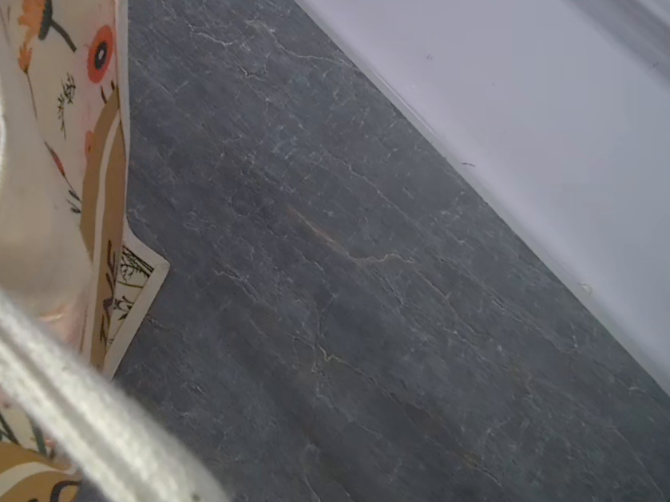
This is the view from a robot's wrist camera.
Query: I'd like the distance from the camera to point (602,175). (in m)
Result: 0.546 m
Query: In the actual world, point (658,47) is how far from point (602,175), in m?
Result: 0.107 m
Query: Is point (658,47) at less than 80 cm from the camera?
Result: yes
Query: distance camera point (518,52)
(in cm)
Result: 54.5 cm
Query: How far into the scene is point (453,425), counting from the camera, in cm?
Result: 45.0 cm
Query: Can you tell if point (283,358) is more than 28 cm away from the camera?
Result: yes
